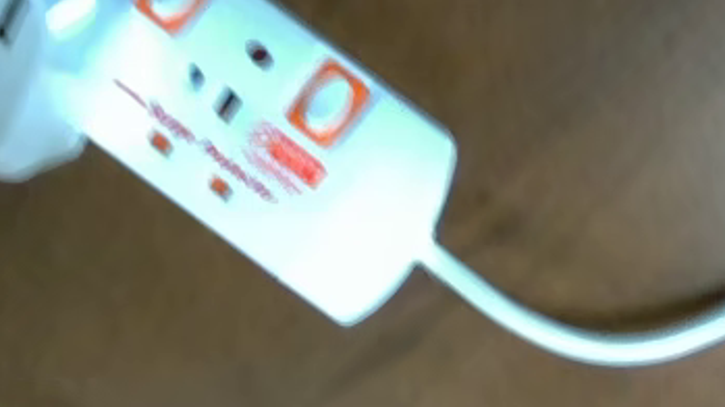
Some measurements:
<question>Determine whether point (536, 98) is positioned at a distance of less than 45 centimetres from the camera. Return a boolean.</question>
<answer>True</answer>
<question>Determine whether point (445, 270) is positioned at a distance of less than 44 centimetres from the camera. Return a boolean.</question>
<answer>True</answer>
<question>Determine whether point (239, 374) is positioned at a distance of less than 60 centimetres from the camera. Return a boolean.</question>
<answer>True</answer>
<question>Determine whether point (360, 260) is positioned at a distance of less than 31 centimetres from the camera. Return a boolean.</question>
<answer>True</answer>
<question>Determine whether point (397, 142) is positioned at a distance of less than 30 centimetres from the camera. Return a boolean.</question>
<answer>True</answer>
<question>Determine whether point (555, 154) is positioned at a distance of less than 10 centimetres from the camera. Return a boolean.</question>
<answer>False</answer>
